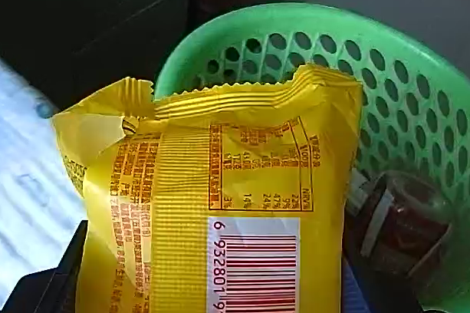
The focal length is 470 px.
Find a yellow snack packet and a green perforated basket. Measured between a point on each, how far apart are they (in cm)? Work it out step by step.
Yellow snack packet: pixel (215, 196), depth ~ 10.4 cm
Green perforated basket: pixel (428, 123), depth ~ 38.5 cm
Gap in the image plane ~ 18.8 cm
Depth gap = 38.5 - 10.4 = 28.1 cm
Distance = sqrt(gap in the image plane**2 + depth gap**2) = sqrt(18.8**2 + 28.1**2) = 33.8 cm
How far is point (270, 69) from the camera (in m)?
0.403
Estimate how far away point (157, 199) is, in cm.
10.3
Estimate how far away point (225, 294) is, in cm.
9.6
